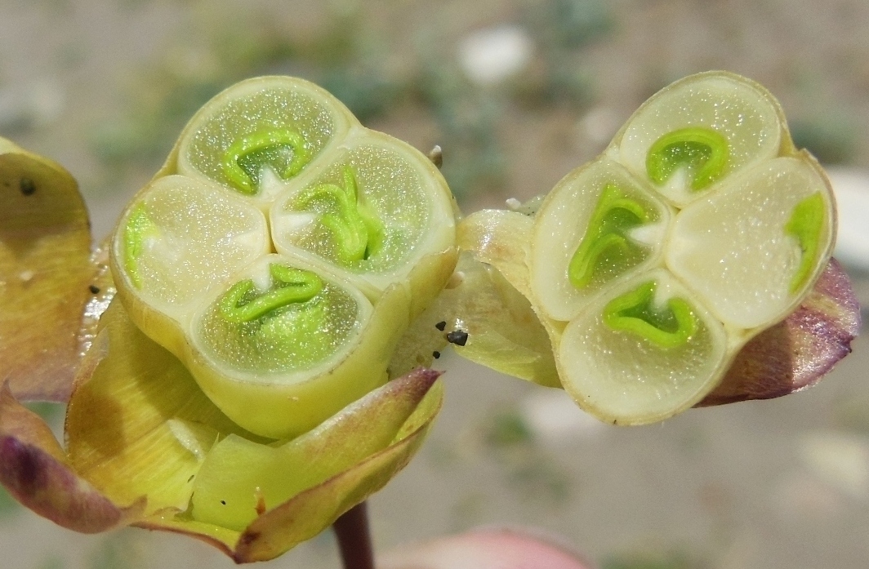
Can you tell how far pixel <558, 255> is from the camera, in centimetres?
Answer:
approximately 5.8 centimeters
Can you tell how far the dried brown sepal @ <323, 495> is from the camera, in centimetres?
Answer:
approximately 5.1 centimeters
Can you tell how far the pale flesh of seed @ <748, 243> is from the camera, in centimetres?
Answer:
approximately 5.6 centimeters
